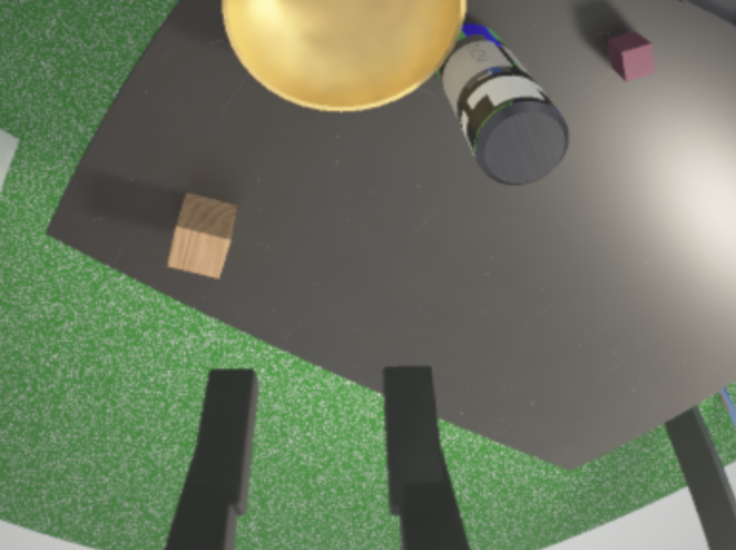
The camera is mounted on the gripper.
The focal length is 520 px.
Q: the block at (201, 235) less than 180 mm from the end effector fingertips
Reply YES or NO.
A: NO.
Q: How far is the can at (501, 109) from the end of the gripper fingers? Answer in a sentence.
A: That's about 187 mm.
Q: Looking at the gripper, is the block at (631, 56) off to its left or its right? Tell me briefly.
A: Confirmed: right.
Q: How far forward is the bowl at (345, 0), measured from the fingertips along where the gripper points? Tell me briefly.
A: 290 mm ahead.
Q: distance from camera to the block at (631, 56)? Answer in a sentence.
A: That's 325 mm.
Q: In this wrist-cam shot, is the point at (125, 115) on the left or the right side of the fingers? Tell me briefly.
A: Should be left.
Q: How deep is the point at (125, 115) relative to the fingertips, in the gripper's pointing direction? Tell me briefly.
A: Roughly 285 mm.
